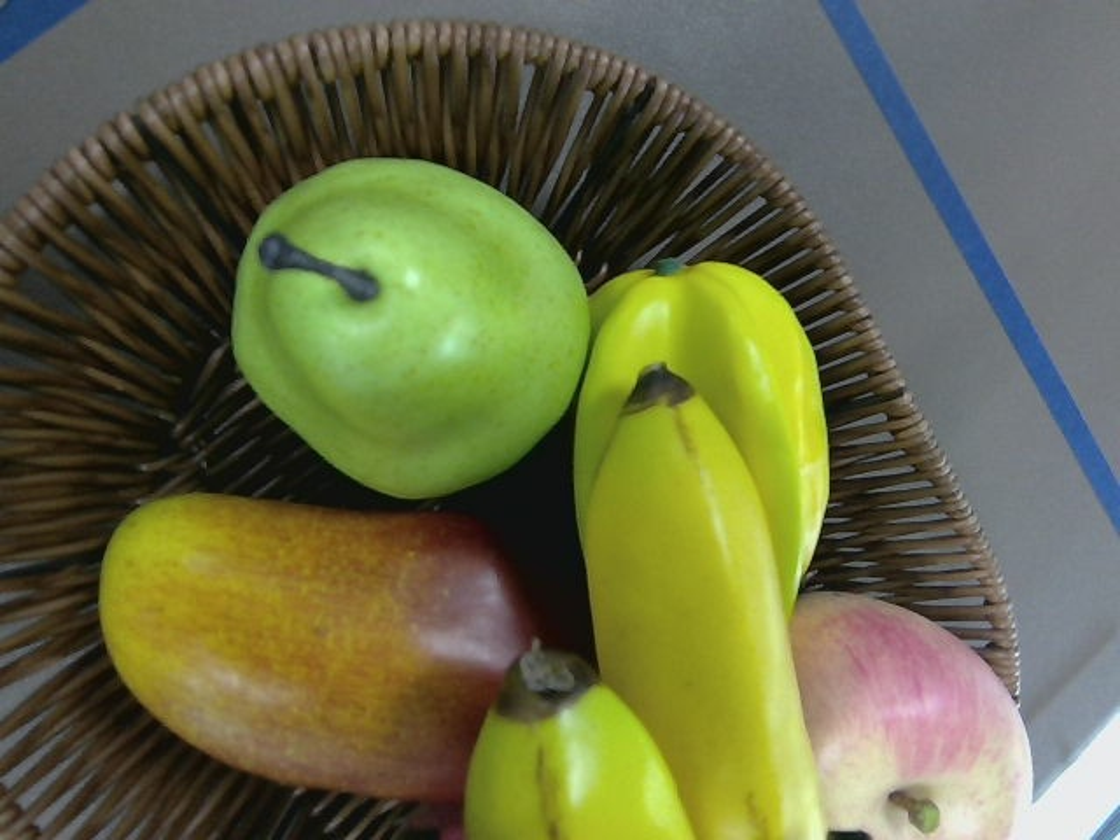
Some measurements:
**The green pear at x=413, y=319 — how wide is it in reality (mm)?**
70

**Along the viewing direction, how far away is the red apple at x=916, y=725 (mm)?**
189

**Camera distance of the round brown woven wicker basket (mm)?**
190

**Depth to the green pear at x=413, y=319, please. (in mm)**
131

